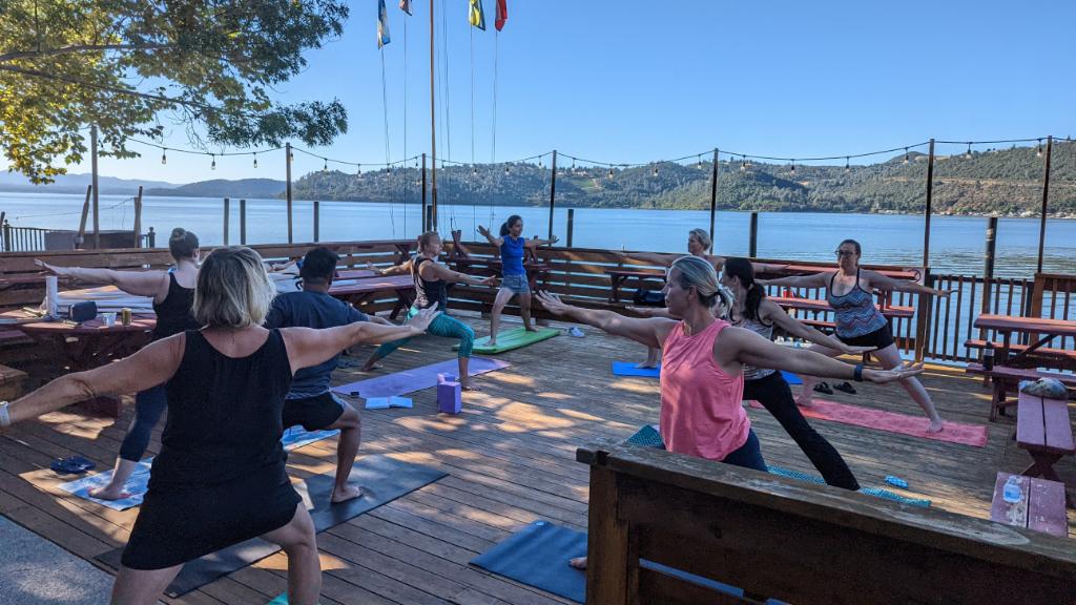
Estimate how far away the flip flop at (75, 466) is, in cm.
487.1
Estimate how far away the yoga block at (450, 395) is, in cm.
658.6
